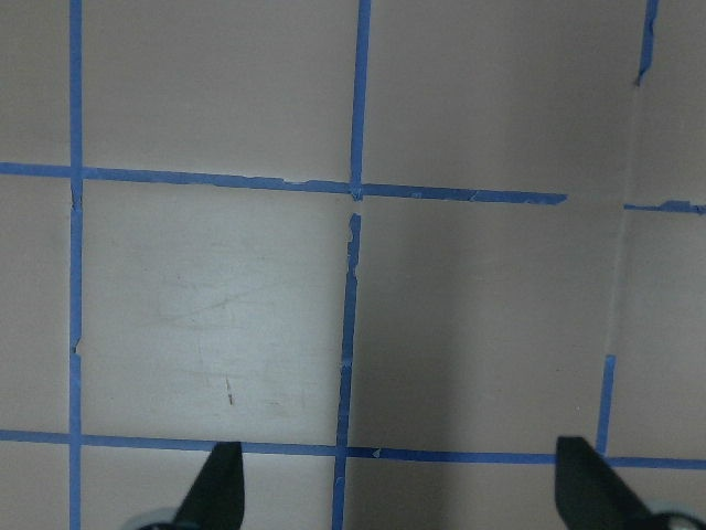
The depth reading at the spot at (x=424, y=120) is 17 inches.
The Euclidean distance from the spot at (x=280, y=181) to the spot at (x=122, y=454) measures 11 inches.
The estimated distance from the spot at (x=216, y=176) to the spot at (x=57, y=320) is 8 inches.
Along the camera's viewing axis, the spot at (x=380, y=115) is 17 inches out.
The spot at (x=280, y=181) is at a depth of 17 inches.
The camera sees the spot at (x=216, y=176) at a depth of 17 inches.
